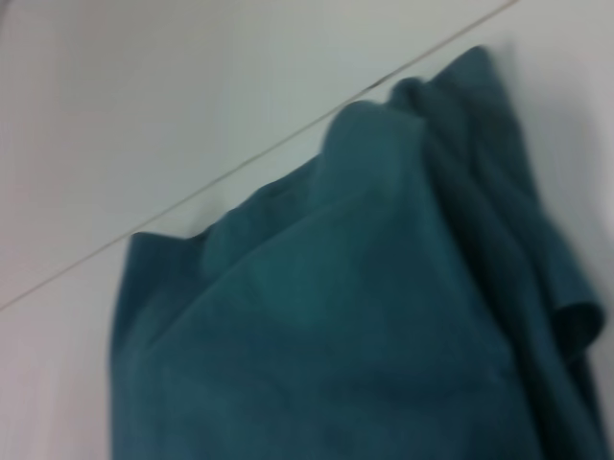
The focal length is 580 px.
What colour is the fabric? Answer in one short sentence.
The fabric is dark teal.
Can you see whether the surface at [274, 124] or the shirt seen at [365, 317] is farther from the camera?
the surface at [274, 124]
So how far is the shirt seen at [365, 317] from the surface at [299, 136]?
0.157 m
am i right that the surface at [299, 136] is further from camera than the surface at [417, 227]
yes
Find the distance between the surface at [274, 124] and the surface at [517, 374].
0.237 m
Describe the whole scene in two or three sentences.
A piece of dark teal cloth lies bunched and folded on a pale, smooth surface. A thin dark line runs diagonally across the surface behind it. The picture is somewhat blurry, and nothing else stands out in view.
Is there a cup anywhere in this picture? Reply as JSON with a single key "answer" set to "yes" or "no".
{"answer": "no"}
